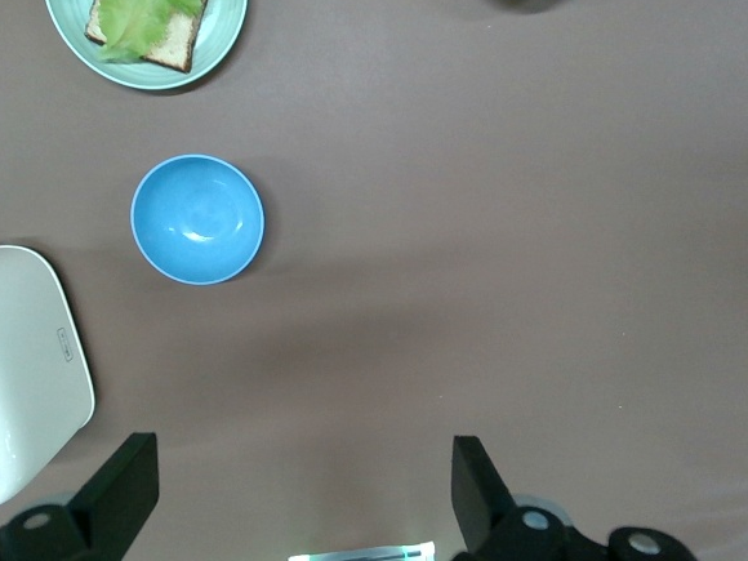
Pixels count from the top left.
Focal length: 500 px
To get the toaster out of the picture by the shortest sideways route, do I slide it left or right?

Left

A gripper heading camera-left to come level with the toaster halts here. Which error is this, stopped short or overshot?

Stopped short

